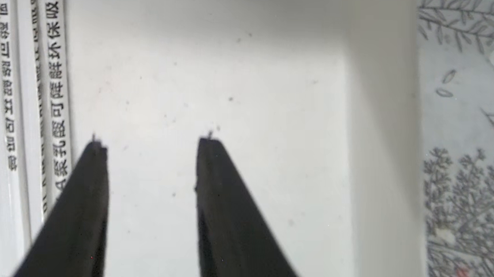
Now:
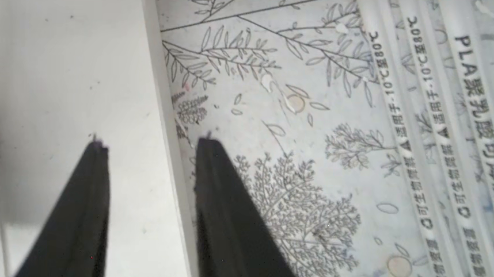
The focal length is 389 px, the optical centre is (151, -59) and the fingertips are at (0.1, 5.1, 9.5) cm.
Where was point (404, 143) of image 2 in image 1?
out of view
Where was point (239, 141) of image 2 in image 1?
[441, 130]
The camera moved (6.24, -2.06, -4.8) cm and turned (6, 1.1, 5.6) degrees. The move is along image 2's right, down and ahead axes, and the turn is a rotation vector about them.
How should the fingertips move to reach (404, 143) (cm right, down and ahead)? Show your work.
In image 1: out of view, so can't triangulate
Estimated depth ~ 15.8 cm
Right of the camera ~ 10.3 cm
Down from the camera ~ 7.7 cm
From the fingertips = (right, down, depth) - fingertips = (10.3, 7.7, 15.8) - (0.1, 5.1, 9.5) = (10.2, 2.6, 6.3) cm
Would closing now pinch that exact spot? no
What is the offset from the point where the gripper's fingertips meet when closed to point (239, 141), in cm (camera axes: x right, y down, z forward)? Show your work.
In image 1: (441, 130)
Lens distortion: small
Without the rotation = (441, 130) rotated by (-6, -1.1, -5.6) degrees = (465, 149)
Parallax in x = 465 - 239 = 226 px
Pixels from centre = 465 - 151 = 314 px
Depth = (focal length * move right - pixels from centre * move ahead) / parallax = (389 * 6.24 - 314 * (-4.8)) / 226 = (2427.36 - (-1507.2)) / 226 = 3934.56 / 226 = 17.4 cm
Right of the camera ~ 3.9 cm
Down from the camera ~ 8.4 cm
From the fingertips = (right, down, depth) - fingertips = (3.9, 8.4, 17.4) - (0.1, 5.1, 9.5) = (3.8, 3.3, 7.9) cm
Would closing now pinch that exact spot? no
